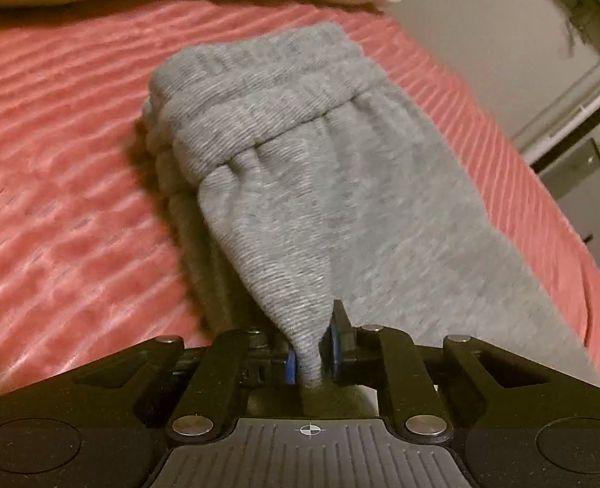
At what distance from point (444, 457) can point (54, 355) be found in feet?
0.410

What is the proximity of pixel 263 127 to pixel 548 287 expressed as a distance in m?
0.347

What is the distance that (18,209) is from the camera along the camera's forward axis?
0.129m

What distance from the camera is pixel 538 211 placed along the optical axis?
42.7 centimetres

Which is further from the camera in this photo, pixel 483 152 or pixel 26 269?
pixel 483 152

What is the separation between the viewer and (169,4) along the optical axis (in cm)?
24.1

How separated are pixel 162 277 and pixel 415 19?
181.2cm

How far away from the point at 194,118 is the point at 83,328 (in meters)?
0.087

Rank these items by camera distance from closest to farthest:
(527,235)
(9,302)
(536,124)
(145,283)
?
1. (9,302)
2. (145,283)
3. (527,235)
4. (536,124)

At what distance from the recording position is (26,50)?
16.0cm

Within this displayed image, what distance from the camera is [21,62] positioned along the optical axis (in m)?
0.156

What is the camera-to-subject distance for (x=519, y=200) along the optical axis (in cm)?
40.3

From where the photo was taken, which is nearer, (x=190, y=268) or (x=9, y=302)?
(x=9, y=302)

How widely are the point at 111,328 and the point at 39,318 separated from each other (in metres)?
0.028

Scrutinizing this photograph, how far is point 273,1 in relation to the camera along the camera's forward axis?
31.6 centimetres

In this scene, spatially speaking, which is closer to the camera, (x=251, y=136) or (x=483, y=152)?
(x=251, y=136)

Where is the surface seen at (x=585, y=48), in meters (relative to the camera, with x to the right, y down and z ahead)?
(1.201, -0.799, 1.180)

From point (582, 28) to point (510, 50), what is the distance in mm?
362

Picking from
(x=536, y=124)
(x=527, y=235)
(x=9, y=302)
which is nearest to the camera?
(x=9, y=302)

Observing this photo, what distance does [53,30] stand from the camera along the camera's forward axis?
0.176m

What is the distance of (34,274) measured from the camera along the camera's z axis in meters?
0.123

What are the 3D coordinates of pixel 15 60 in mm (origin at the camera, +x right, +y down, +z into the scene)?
(-155, -95, 154)

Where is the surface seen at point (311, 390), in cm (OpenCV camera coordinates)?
(0.3, 4.4, 11.3)
